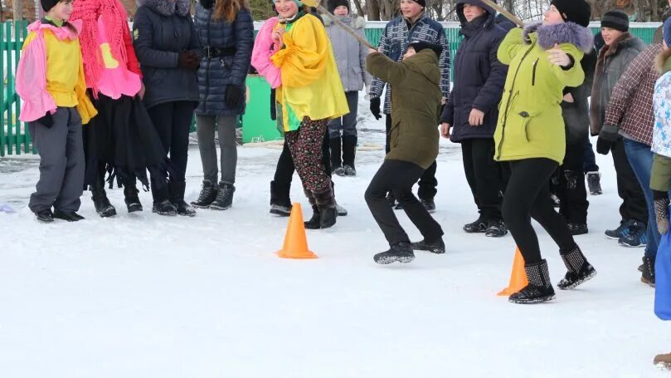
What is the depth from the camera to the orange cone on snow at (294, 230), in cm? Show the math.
Edges: (295, 202), (312, 259)
Actual size across the line of sight: about 37.8 cm
Size in pixels = sqrt((312 - 295)^2 + (259 - 202)^2) = 59 px
Focal length: about 1920 px
Depth = focal length * actual size / size in pixels = 1920 * 37.8 / 59 = 1230.1 cm
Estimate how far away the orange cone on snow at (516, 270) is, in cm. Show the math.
Edges: (519, 249), (499, 296)
Actual size across the line of sight: about 28.0 cm
Size in pixels = sqrt((519 - 499)^2 + (296 - 249)^2) = 51 px
Depth = focal length * actual size / size in pixels = 1920 * 28.0 / 51 = 1054.1 cm
